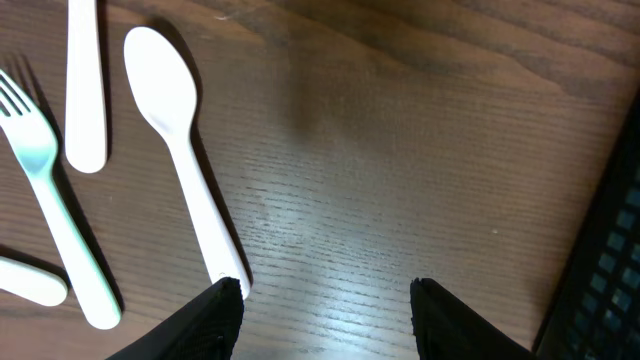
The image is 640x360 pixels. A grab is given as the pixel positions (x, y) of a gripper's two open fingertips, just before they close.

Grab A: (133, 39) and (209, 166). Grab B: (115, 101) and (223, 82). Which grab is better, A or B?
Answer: B

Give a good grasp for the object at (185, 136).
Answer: [[128, 109], [212, 109]]

